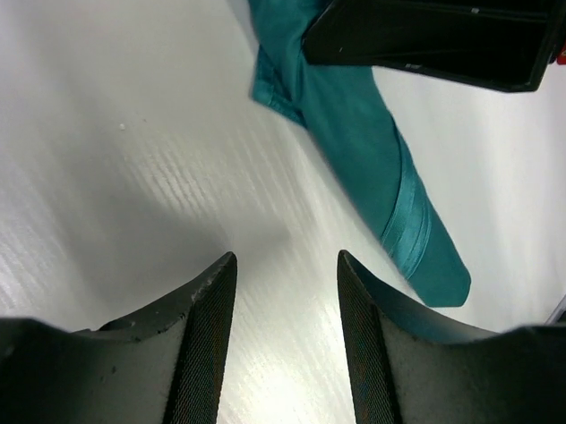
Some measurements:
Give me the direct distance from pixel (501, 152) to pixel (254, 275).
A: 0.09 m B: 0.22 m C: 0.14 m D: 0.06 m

B

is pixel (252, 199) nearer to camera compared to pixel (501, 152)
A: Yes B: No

A

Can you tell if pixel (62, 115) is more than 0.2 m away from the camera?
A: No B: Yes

A

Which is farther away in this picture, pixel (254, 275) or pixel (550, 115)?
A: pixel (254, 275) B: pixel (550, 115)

B

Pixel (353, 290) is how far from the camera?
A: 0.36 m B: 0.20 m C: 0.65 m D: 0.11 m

D

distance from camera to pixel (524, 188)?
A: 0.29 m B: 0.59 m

A

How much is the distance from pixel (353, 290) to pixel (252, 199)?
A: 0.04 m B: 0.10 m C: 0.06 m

C

